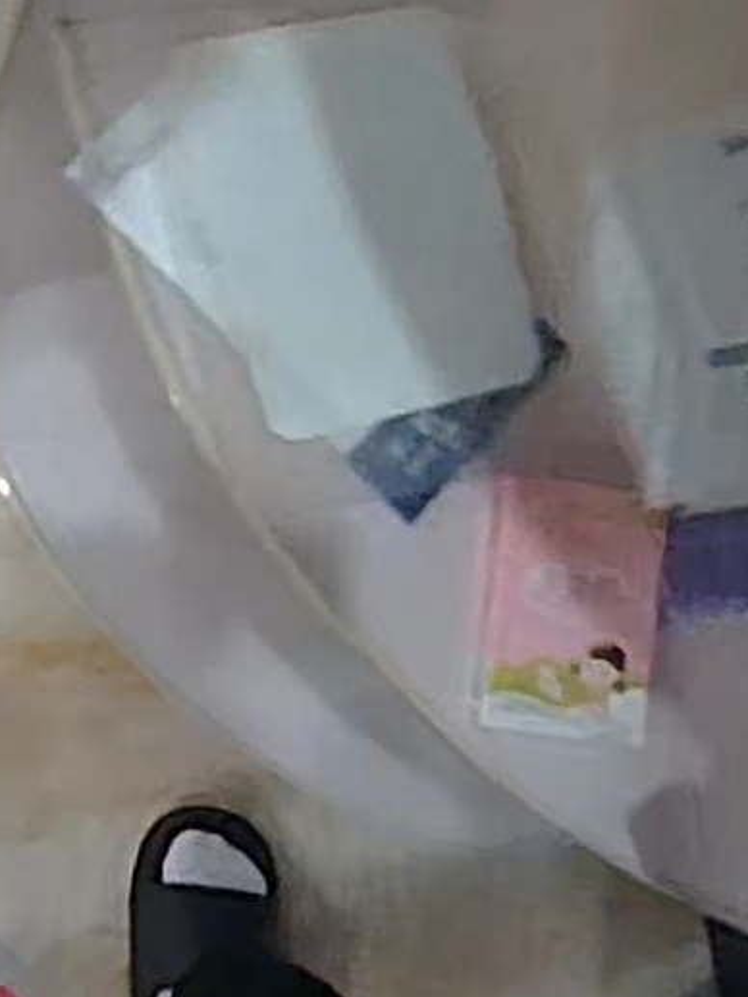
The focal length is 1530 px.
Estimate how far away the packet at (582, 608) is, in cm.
59.3
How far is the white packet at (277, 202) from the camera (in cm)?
57.3
